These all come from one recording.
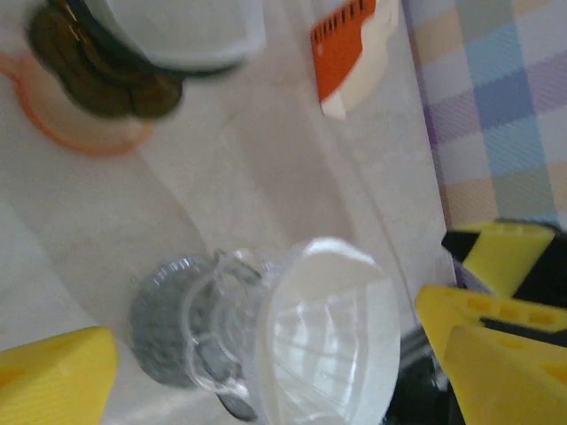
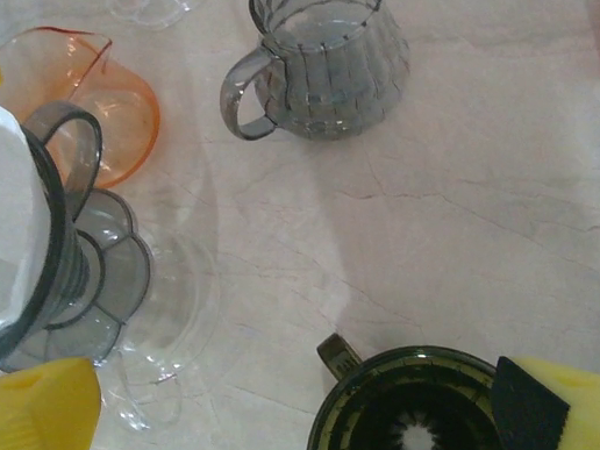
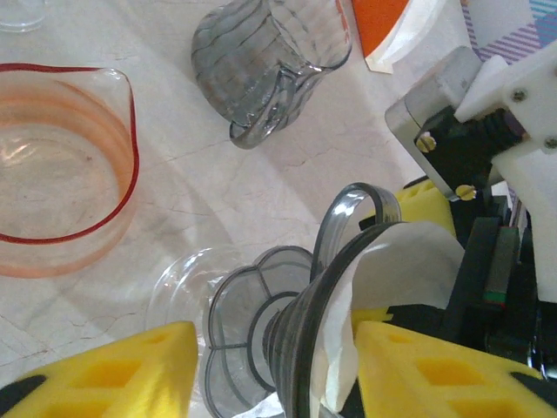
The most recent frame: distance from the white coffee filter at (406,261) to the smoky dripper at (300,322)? Roughly 4.5 centimeters.
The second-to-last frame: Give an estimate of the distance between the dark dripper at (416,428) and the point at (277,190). Roughly 17.3 centimeters.
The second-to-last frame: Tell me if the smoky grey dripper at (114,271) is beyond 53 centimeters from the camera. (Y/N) N.
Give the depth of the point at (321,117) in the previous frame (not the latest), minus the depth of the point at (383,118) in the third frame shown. -12.1 centimeters.
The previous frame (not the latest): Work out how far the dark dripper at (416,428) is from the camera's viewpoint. Roughly 26.9 centimeters.
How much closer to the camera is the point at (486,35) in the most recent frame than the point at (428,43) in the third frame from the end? 10.6 centimeters.
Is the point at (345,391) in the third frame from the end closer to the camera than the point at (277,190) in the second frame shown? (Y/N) Y.
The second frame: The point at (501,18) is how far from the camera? Roughly 32.9 centimeters.
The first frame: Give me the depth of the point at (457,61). Roughly 69.2 centimeters.
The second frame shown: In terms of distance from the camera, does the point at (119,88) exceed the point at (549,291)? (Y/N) Y.
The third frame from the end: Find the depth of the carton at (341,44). Roughly 44.2 centimeters.
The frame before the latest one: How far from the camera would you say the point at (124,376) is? Roughly 30.7 centimeters.
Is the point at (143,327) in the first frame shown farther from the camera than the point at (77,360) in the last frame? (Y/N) Y.
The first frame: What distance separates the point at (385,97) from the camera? Roughly 59.8 centimeters.
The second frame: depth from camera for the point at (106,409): Roughly 30.3 centimeters.
